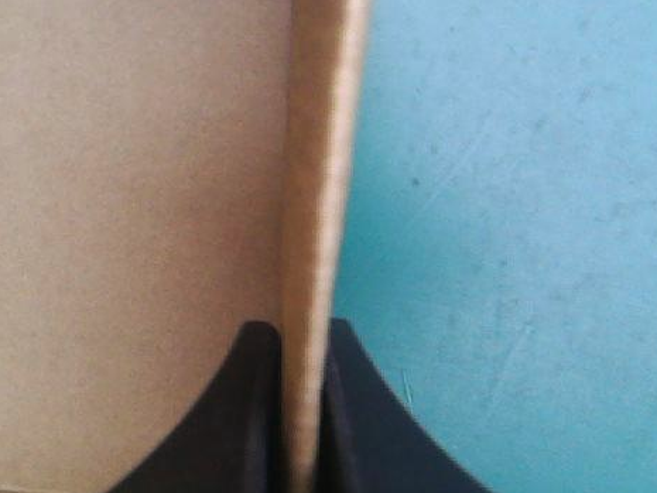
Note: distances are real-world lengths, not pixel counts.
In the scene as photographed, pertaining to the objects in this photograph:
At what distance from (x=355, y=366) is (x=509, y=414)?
10.5 centimetres

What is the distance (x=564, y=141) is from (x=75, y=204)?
0.126 metres

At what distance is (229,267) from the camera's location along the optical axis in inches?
7.06

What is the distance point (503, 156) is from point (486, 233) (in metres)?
0.021

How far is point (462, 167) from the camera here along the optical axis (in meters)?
0.181

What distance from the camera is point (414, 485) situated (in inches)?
2.98

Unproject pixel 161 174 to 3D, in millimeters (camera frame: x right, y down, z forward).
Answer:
(-43, -18, 175)

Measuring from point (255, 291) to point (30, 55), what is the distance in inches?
3.25

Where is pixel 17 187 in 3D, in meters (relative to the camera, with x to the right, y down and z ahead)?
(-0.080, -0.015, 0.176)

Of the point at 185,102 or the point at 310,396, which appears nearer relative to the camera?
the point at 310,396

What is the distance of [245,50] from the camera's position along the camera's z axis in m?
0.170

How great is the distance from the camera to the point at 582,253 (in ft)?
0.611

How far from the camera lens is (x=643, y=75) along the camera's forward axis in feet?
0.582

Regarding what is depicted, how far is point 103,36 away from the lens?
0.555 ft

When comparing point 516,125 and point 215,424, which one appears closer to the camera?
point 215,424

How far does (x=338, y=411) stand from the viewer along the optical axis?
9.1 cm

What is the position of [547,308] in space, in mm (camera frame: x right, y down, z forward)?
(57, 16, 189)

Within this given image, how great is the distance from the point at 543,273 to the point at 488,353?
0.026 metres

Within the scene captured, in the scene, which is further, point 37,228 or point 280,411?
point 37,228

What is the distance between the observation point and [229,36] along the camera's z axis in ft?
0.556

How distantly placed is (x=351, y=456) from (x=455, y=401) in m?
0.118
